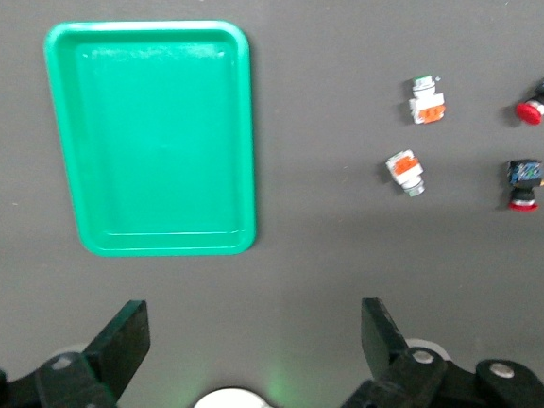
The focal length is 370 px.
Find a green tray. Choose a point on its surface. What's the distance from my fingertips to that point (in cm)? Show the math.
Where the fingertips would meet: at (256, 323), depth ≈ 16.4 cm
Green tray: at (151, 96), depth ≈ 51.8 cm
Ahead = object depth − fingertip depth = 51.8 − 16.4 = 35.4 cm
Right of the fingertips ≈ -17.1 cm
Down from the fingertips ≈ -18.8 cm
Distance = √(ahead² + right² + down²) = √(35.4² + (-17.1)² + (-18.8)²) = 43.6 cm
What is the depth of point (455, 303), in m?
0.627
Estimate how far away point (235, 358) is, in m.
0.652
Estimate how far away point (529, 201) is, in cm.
54.4
